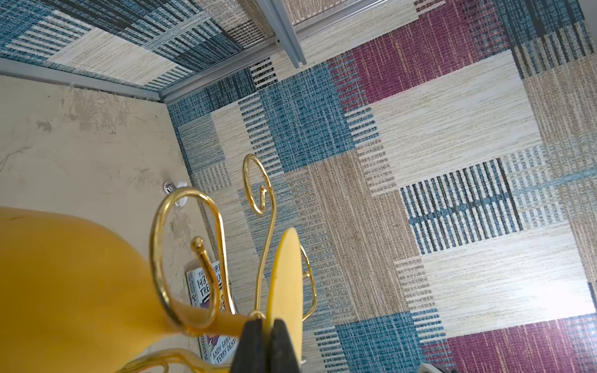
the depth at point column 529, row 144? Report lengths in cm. 70.8 centimeters
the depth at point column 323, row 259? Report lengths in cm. 81.9 centimeters
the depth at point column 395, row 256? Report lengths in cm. 78.9 centimeters
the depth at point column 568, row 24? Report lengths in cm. 66.7 centimeters
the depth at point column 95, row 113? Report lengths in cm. 51.5 centimeters
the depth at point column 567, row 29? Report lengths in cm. 66.9 centimeters
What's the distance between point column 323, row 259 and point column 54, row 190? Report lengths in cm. 61.1 centimeters
